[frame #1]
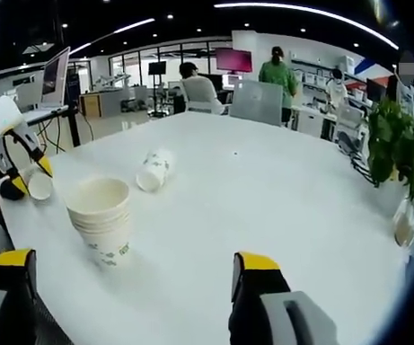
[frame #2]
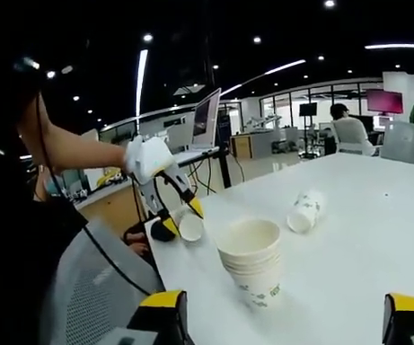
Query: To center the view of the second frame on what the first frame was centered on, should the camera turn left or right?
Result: right
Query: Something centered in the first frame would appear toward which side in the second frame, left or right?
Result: right
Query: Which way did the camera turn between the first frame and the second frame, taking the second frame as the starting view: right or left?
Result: right
